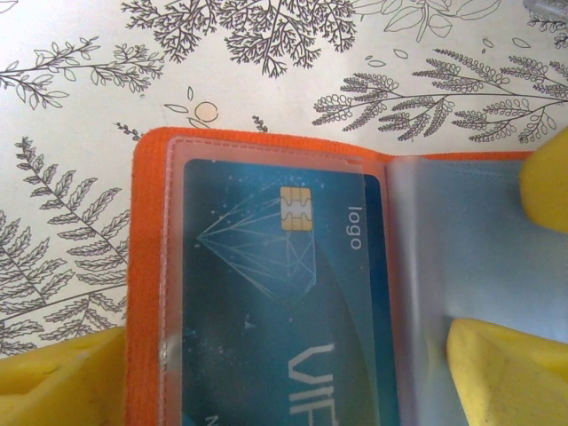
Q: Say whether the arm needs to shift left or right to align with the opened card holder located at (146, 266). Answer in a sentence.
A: To center on the opened card holder located at (146, 266), the arm must translate left.
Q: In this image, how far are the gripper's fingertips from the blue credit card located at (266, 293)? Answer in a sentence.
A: The blue credit card located at (266, 293) sits 2.3 centimeters from the gripper's fingertips.
